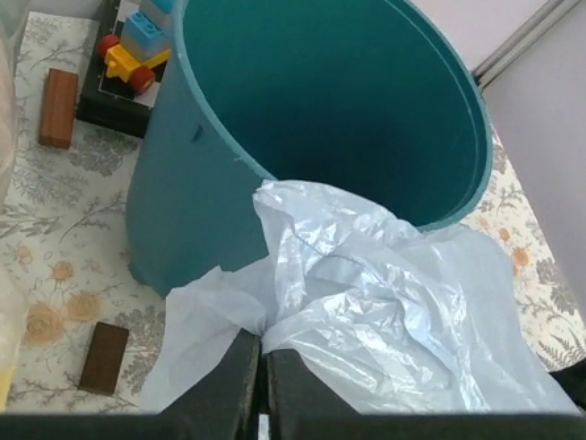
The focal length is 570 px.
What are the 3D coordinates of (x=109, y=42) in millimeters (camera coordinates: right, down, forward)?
(-188, -181, 585)

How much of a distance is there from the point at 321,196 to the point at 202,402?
3.09 inches

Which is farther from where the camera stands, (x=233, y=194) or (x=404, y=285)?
(x=233, y=194)

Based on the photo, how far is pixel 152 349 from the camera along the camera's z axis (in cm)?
51.6

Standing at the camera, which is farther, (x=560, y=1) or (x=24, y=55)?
(x=560, y=1)

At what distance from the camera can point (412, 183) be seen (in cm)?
47.8

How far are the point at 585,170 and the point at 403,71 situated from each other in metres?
0.54

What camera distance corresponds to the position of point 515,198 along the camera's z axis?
0.89 m

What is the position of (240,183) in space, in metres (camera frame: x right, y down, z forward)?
(-0.031, -0.021, 0.329)

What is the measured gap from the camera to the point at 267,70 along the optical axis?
52.0 cm

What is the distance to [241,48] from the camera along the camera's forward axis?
1.590 feet

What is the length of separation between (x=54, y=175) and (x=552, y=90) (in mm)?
771

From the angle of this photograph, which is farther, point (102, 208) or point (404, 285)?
point (102, 208)

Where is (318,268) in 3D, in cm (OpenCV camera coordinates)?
(0.6, 1.2, 14.2)

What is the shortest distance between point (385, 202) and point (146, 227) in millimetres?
208

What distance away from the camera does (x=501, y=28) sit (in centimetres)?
94.2

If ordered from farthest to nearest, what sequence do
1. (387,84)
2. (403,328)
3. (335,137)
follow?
1. (335,137)
2. (387,84)
3. (403,328)

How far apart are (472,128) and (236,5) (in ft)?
0.67

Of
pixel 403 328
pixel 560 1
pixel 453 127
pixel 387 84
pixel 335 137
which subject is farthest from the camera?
pixel 560 1

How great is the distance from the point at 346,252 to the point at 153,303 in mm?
425

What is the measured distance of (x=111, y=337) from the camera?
49.0cm

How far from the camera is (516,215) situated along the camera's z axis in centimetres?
86.7

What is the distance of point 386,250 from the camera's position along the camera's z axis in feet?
0.50
